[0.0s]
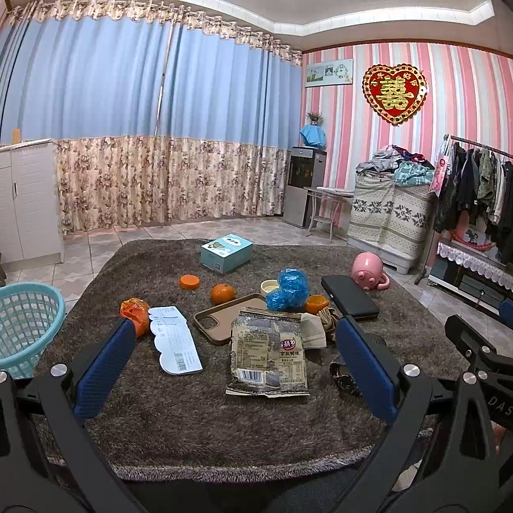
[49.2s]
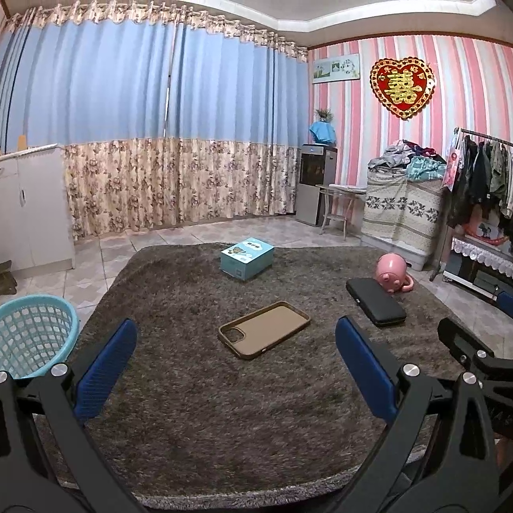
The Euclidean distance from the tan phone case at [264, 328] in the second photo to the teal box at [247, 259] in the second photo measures 17.5 centimetres.
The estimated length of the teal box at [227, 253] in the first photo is 13.1 centimetres.
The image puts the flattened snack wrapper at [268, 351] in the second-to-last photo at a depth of 28.6 centimetres.
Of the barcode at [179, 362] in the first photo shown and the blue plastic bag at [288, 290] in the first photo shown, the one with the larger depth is the blue plastic bag.
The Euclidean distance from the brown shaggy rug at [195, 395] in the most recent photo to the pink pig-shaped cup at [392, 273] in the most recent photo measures 46.2 centimetres.
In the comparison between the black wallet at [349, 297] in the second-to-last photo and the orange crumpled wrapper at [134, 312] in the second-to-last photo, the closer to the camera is the orange crumpled wrapper.
